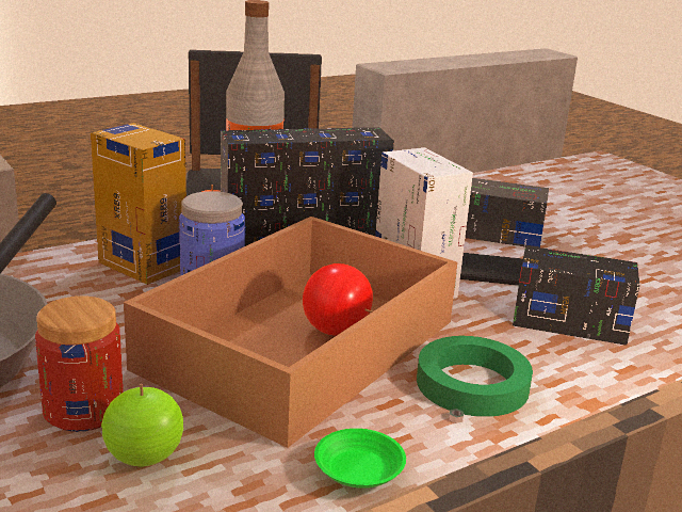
nearer of the spot at (554, 454) and the jar near (209, 228) = The spot at (554, 454)
d(the box near (304, 176), the jar near (209, 228)) = 15.5 centimetres
distant one of the spot at (493, 351), the spot at (548, 210) = The spot at (548, 210)
farther of the spot at (98, 366) and the box near (304, 176) = The box near (304, 176)
distance from camera to the spot at (257, 264) = 98.2 centimetres
camera-to-spot at (587, 330) distance = 96.9 centimetres
